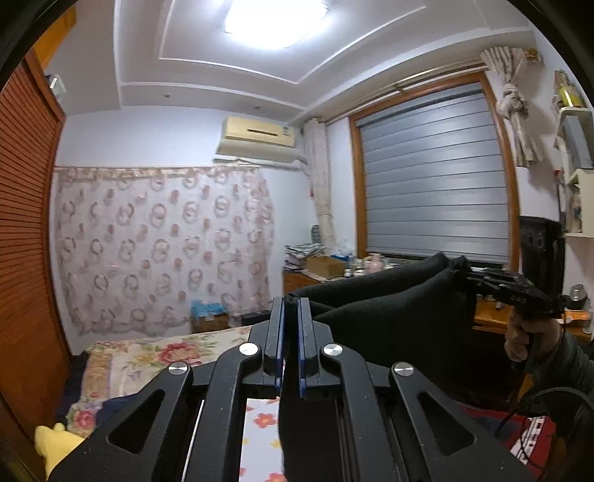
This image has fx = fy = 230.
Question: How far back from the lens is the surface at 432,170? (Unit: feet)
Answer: 4.8

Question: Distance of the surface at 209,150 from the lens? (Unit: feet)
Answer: 6.4

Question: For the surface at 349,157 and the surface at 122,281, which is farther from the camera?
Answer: surface at 349,157

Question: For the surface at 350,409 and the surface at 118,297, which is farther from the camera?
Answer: surface at 118,297

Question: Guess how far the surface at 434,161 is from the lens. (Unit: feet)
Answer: 4.6

